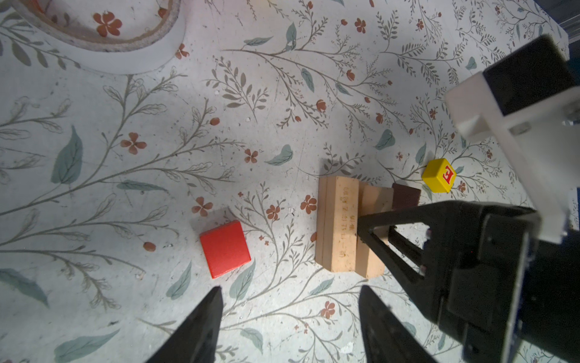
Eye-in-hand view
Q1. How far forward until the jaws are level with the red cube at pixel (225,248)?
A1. Still 2.1 inches.

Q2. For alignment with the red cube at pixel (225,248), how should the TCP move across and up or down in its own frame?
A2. Go 1.8 inches to the left and 0.8 inches down.

